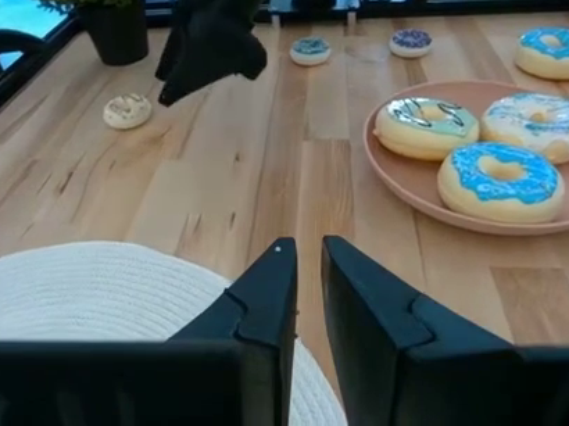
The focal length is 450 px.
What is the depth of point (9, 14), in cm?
345.4
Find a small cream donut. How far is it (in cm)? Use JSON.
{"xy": [423, 125], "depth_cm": 35.4}
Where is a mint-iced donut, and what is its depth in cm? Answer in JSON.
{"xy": [559, 52], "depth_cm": 44.6}
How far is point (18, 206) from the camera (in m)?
0.382
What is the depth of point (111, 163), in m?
0.421
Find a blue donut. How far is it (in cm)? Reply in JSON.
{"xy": [532, 189], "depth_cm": 29.4}
